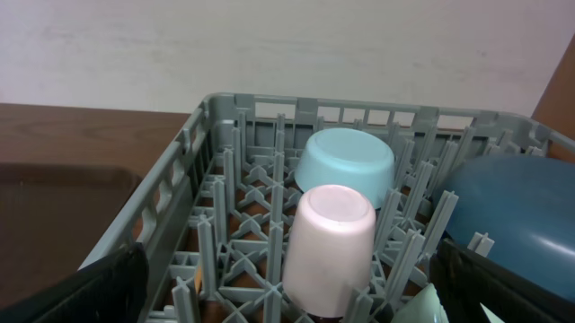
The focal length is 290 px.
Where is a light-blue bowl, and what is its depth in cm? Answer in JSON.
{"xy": [346, 160], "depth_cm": 29.9}
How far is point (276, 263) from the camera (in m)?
0.234
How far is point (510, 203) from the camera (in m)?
0.249
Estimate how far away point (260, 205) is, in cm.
36.7
